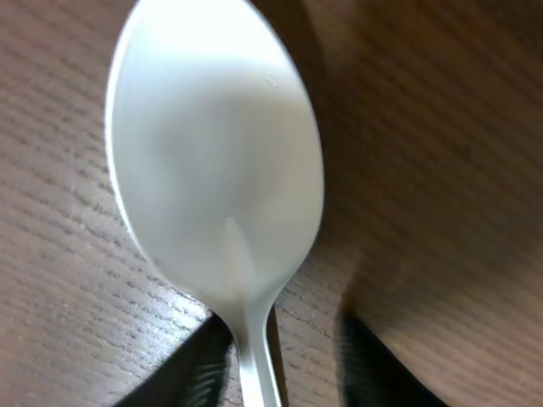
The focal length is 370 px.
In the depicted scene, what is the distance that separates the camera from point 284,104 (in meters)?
0.070

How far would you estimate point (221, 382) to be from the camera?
0.091 meters

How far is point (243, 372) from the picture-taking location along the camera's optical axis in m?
0.095

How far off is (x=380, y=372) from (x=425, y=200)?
0.123 ft

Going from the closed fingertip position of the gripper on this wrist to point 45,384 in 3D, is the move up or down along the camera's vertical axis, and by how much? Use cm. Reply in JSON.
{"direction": "down", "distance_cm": 1.8}

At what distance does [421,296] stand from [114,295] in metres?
0.076

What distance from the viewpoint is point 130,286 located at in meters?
0.091

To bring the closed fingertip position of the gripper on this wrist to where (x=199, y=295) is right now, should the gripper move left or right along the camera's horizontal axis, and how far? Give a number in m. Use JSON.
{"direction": "left", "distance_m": 0.018}

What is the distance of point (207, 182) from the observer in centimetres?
7.5

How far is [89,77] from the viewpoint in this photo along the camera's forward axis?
7.1 cm

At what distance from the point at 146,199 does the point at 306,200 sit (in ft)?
0.109

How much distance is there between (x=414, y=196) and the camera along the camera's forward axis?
79 millimetres

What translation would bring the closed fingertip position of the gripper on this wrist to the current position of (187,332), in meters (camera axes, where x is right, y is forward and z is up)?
(-0.023, 0.002, 0.000)

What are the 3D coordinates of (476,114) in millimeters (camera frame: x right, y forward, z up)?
(41, 72, 18)

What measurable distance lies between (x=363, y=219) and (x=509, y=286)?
4.2 cm

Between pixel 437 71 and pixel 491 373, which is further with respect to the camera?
pixel 491 373

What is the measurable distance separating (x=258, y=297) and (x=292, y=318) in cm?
1.3

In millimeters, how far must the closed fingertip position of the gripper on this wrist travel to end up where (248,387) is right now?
16

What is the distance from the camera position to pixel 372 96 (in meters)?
0.071

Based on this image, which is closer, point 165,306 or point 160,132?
point 160,132

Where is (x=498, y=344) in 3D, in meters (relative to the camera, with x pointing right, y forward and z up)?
(0.061, 0.096, -0.038)

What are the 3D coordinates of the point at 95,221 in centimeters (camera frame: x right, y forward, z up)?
(-4.0, 8.3, -0.4)

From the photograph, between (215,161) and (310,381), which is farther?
(310,381)

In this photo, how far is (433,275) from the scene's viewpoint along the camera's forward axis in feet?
0.288
